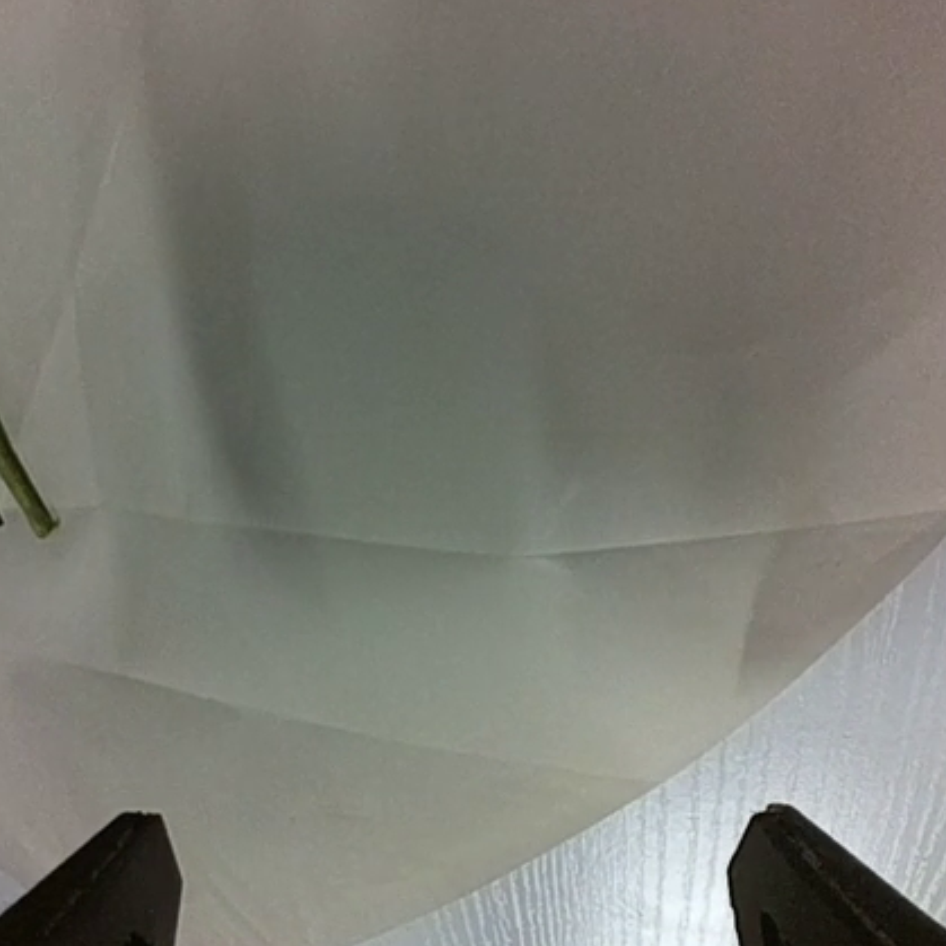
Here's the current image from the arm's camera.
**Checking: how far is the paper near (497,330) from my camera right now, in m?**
0.11 m

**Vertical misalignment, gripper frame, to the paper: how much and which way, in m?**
0.06 m up

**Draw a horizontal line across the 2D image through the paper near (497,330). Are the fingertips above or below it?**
below

